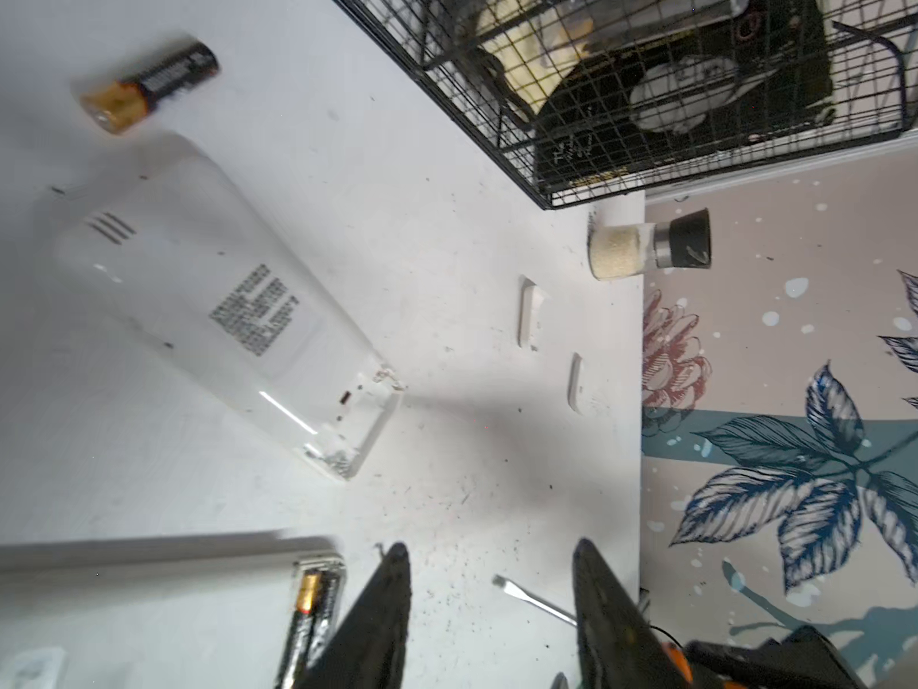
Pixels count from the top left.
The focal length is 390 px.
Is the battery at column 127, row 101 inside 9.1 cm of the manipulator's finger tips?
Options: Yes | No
No

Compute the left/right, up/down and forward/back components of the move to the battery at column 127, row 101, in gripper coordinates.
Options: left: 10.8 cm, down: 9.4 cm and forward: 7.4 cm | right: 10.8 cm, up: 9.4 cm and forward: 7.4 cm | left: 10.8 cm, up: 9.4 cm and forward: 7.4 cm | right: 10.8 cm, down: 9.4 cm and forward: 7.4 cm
left: 10.8 cm, up: 9.4 cm and forward: 7.4 cm

